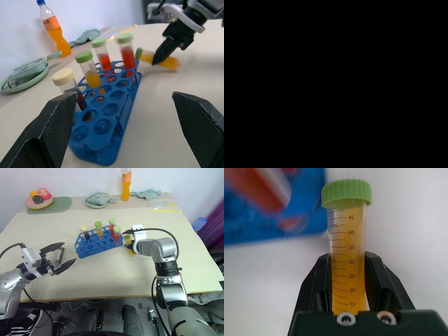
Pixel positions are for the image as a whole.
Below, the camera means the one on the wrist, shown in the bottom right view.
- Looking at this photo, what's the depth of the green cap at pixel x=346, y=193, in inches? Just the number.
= 3.1
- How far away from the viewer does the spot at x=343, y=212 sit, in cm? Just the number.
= 8.6
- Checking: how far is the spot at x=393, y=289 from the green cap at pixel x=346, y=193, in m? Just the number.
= 0.058
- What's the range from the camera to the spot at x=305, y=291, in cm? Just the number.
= 6.5
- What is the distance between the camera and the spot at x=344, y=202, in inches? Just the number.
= 3.3
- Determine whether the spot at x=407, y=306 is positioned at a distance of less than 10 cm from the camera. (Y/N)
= Y.
